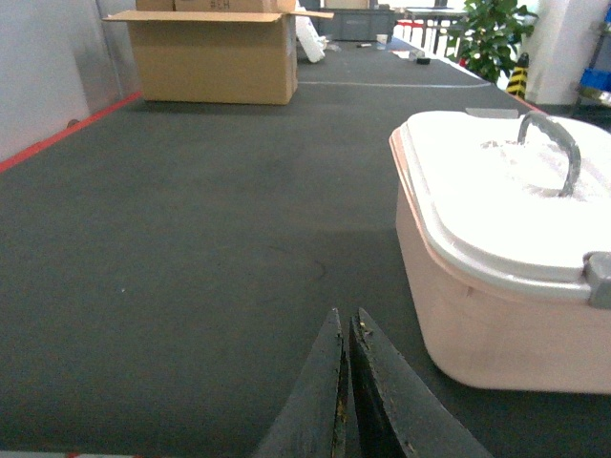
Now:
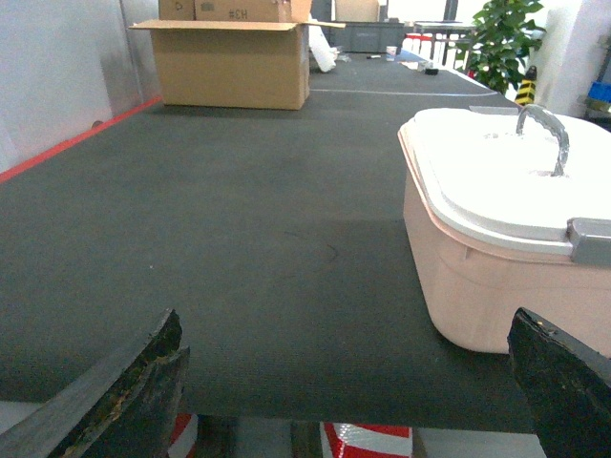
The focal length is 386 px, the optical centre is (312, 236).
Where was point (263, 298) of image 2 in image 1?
[245, 325]
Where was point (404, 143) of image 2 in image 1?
[396, 152]
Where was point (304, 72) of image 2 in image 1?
[290, 64]
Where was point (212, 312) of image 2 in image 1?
[188, 344]
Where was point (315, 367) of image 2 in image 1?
hidden
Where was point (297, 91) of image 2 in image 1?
[284, 84]
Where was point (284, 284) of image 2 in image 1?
[268, 308]
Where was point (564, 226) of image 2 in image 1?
[580, 265]
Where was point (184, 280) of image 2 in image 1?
[158, 305]
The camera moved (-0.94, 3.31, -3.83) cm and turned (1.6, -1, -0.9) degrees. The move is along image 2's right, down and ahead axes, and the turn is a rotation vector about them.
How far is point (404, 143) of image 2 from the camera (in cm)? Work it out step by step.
Match in image 1: (396, 152)
Lens distortion: small
Corrected for the turn = (396, 152) rotated by (-1.6, 1, 0.9) degrees = (404, 164)
Shift in y = 164 - 143 = 21 px
Pixels from centre = 164 - 236 = -72 px
Depth = (focal length * move down - pixels from centre * move ahead) / shift = (386 * 3.31 - (-72) * (-3.83)) / 21 = (1277.66 - 275.76) / 21 = 1001.9 / 21 = 47.7 cm
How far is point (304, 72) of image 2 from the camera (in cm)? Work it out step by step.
Match in image 1: (290, 64)
Lens distortion: small
Corrected for the turn = (290, 64) rotated by (-1.6, 1, 0.9) degrees = (300, 77)
Shift in y = 77 - 72 = 5 px, too small to triangulate
Depth by eye ≈ 125.5 cm
